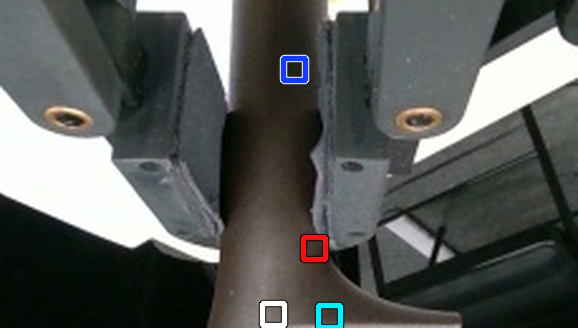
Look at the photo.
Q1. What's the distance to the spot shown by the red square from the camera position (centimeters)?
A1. 9.8

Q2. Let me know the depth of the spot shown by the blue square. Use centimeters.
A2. 10.4

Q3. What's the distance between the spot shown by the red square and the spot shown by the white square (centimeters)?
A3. 1.4

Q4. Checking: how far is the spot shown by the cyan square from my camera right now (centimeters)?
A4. 9.4

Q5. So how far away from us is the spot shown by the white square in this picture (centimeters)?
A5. 9.3

